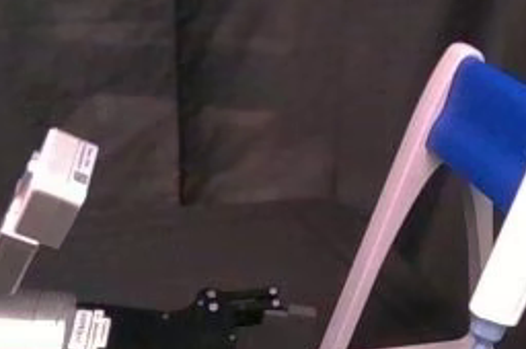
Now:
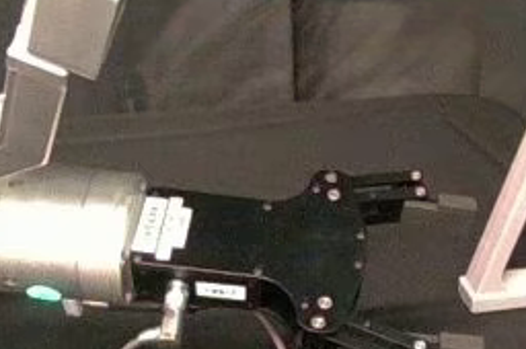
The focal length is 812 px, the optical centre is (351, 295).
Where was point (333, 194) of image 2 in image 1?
[213, 306]
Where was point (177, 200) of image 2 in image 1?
[99, 311]
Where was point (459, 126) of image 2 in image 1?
[318, 228]
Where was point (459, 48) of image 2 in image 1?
[319, 163]
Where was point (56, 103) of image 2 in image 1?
[27, 259]
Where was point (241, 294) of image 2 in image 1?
out of view
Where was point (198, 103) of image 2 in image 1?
[98, 205]
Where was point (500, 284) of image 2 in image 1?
out of view
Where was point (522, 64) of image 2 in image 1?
[371, 176]
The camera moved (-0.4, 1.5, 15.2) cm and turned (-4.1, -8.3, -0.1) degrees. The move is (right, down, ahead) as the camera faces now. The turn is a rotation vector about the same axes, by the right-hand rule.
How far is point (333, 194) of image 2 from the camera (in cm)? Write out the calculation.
In image 1: (213, 306)
Lens distortion: small
Corrected for the turn = (213, 306) rotated by (4.1, 8.3, 0.1) degrees = (332, 248)
Shift in y = 248 - 194 = 54 px
Pixels from centre = 248 - 295 = -47 px
Depth = (focal length × move down - pixels from centre × move ahead) / shift = (812 × 1.5 - (-47) × 15.2) / 54 = (1218 - (-714.4)) / 54 = 1932.4 / 54 = 35.8 cm
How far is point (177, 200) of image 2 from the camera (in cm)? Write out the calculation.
In image 1: (99, 311)
Lens distortion: small
Corrected for the turn = (99, 311) rotated by (4.1, 8.3, 0.1) degrees = (223, 253)
Shift in y = 253 - 200 = 53 px
Pixels from centre = 253 - 295 = -42 px
Depth = (focal length × move down - pixels from centre × move ahead) / shift = (812 × 1.5 - (-42) × 15.2) / 53 = (1218 - (-638.4)) / 53 = 1856.4 / 53 = 35.0 cm
